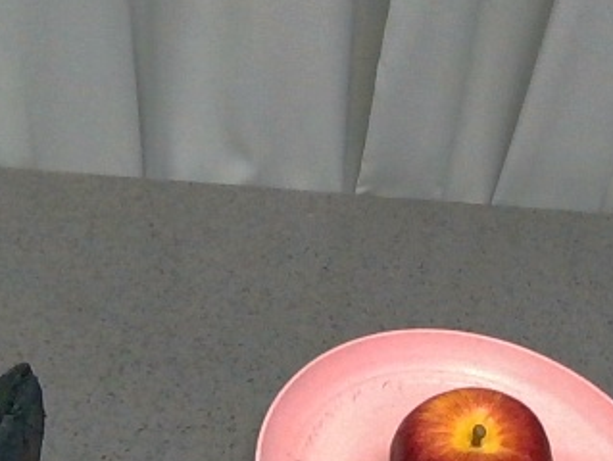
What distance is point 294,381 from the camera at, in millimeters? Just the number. 461
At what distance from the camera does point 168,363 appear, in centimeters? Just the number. 51.1
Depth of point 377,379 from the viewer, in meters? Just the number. 0.489
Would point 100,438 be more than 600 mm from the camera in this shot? no
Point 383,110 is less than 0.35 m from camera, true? no
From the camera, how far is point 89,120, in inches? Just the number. 27.5
